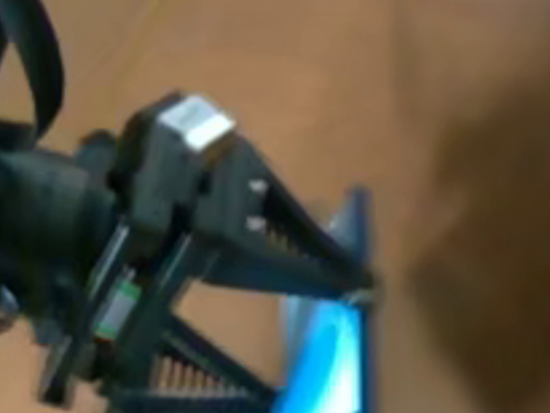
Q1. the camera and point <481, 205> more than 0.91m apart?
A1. No

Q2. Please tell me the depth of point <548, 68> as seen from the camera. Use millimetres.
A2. Close to 430mm.

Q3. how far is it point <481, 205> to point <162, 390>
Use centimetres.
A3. approx 18.2cm

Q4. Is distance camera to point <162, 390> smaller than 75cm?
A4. Yes

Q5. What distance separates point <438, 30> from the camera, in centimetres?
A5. It's 52.1cm away.

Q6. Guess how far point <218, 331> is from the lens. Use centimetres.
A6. 59.1cm.

